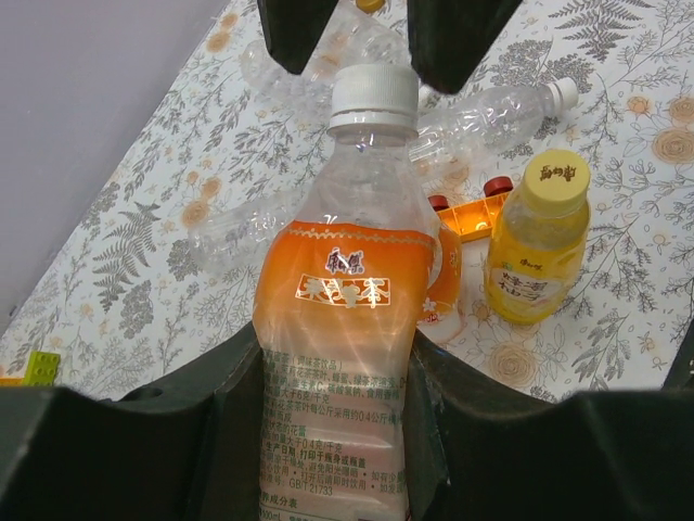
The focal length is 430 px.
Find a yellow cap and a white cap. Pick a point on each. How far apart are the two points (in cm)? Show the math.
Yellow cap: at (557, 174), depth ≈ 20.4 cm
White cap: at (372, 92), depth ≈ 13.4 cm
Offset in the image plane ≈ 9.6 cm
Depth offset = 20.4 - 13.4 = 7.0 cm
Distance = √(offset in the image plane² + depth offset²) = √(9.6² + 7.0²) = 11.9 cm
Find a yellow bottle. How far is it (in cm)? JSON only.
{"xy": [540, 230], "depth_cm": 22.7}
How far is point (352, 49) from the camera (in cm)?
54.6
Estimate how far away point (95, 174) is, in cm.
62.3
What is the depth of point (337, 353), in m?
0.101
